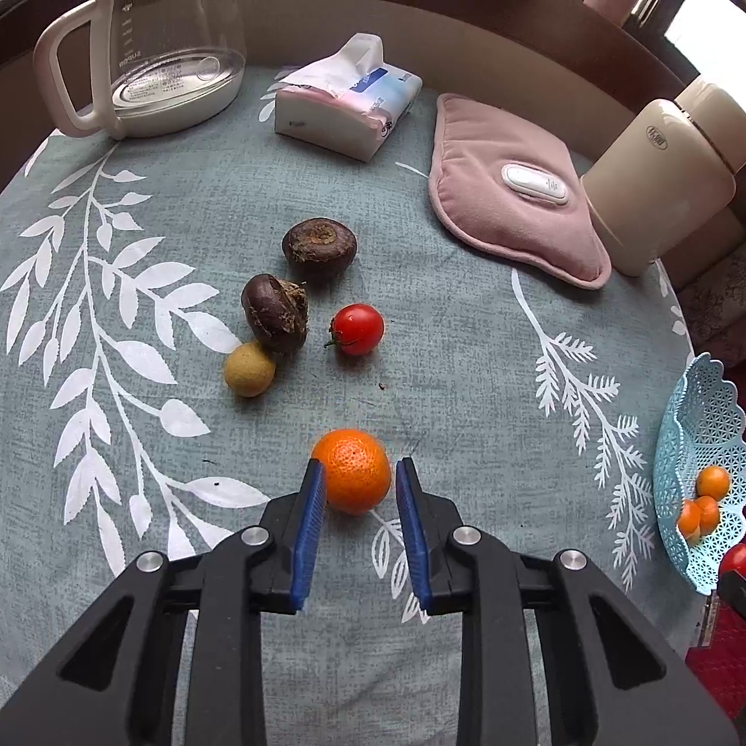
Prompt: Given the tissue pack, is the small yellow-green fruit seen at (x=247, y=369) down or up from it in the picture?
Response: down

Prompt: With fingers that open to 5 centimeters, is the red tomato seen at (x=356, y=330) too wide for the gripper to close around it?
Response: No

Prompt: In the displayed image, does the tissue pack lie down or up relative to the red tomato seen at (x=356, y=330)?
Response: up

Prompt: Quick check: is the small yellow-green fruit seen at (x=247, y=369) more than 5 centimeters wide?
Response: No

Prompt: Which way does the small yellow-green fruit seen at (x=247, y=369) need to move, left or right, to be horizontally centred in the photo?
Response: right

